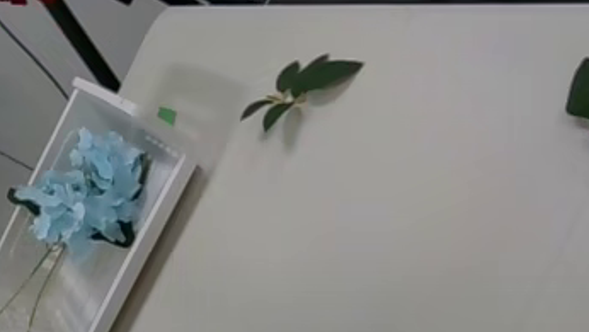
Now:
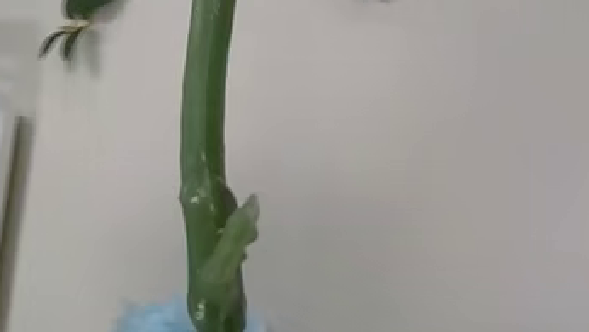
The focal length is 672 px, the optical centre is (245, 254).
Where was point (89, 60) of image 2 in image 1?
[286, 135]
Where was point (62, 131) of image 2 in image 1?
[235, 194]
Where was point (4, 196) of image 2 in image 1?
[158, 236]
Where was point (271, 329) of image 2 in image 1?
out of view
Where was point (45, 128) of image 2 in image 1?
[219, 185]
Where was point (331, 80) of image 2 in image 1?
[548, 238]
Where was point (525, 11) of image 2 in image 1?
out of view
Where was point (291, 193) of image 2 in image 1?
out of view
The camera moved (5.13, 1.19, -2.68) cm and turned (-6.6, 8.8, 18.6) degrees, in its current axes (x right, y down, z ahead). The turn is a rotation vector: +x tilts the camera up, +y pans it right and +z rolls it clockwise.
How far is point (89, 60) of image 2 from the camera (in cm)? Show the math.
Match in image 1: (286, 135)
Lens distortion: small
Without the rotation = (286, 135) rotated by (6.6, -8.8, -18.6) degrees = (130, 63)
Disparity in x = 130 − 89 = 41 px
Pixels from centre = 130 − 245 = -115 px
Depth = (focal length × move right − pixels from centre × move ahead) ÷ disparity = (672 × 5.13 − (-115) × (-2.68)) ÷ 41 = (3447.36 − 308.2) ÷ 41 = 3139.16 ÷ 41 = 76.6 cm
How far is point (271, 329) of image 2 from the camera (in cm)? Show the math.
Match in image 1: out of view, so can't triangulate
Depth ≈ 55.3 cm
